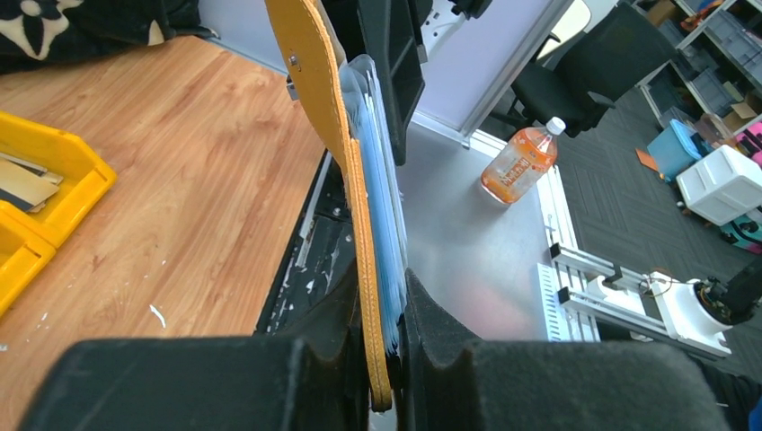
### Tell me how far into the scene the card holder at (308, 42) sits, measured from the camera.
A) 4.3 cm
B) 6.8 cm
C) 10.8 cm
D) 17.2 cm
C)

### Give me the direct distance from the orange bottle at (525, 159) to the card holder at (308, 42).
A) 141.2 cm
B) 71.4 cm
B)

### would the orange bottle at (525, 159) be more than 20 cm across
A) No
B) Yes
A)

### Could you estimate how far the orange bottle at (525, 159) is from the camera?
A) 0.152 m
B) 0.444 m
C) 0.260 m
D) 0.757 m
D)

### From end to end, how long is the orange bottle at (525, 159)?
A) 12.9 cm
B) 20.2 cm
B)

